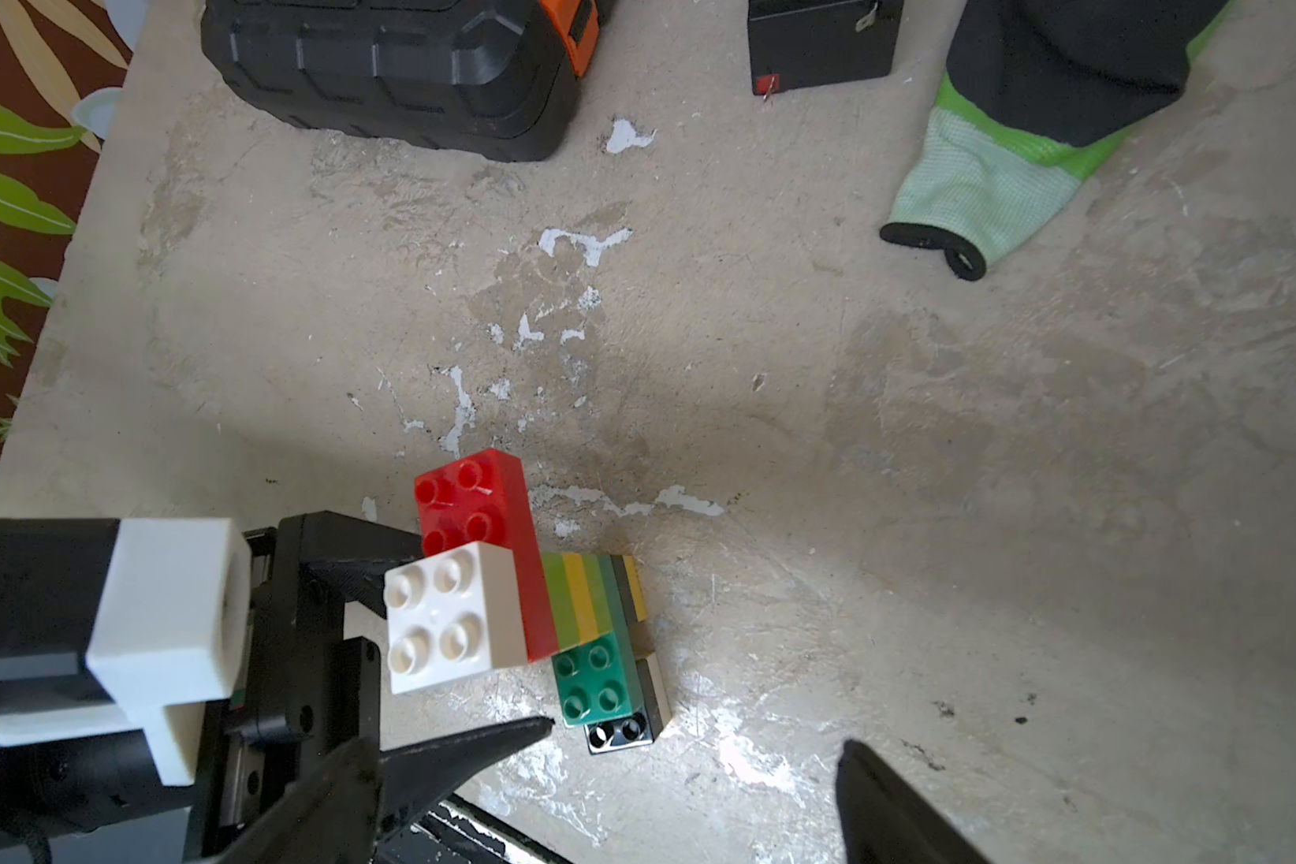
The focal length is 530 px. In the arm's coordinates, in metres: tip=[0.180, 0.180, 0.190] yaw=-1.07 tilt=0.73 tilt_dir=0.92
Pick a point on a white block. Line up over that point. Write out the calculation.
White block: at (450, 596)
Where the gripper would land: (725, 652)
Error right in the picture ~ -0.052 m
Error up in the picture ~ 0.027 m
Picture right, in the arm's axes = (cos(yaw), sin(yaw)) = (cos(-1.07), sin(-1.07)) = (0.480, -0.877)
Picture up, in the arm's axes = (-sin(yaw), cos(yaw)) = (0.877, 0.480)
Move = error right * picture right + error up * picture up = -0.052 * (0.480, -0.877) + 0.027 * (0.877, 0.480) = (-0.001, 0.059) m
Target = tip + move = (0.180, 0.180) + (-0.001, 0.059) = (0.179, 0.239) m
Length of the move = sqrt((-0.001)**2 + 0.059**2) = 0.059 m
Lined up before the move (within 0.02 m)? 0.059 >= 0.02, so no
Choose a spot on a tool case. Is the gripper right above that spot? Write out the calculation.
Tool case: at (439, 73)
Where the gripper would land: (725, 652)
Error right in the picture ~ -0.131 m
Error up in the picture ~ 0.283 m
Picture right, in the arm's axes = (cos(yaw), sin(yaw)) = (cos(-1.07), sin(-1.07)) = (0.480, -0.877)
Picture up, in the arm's axes = (-sin(yaw), cos(yaw)) = (0.877, 0.480)
Move = error right * picture right + error up * picture up = -0.131 * (0.480, -0.877) + 0.283 * (0.877, 0.480) = (0.185, 0.251) m
Target = tip + move = (0.180, 0.180) + (0.185, 0.251) = (0.365, 0.431) m
Length of the move = sqrt(0.185**2 + 0.251**2) = 0.312 m
Lined up (within 0.02 m)? 0.312 >= 0.02, so no
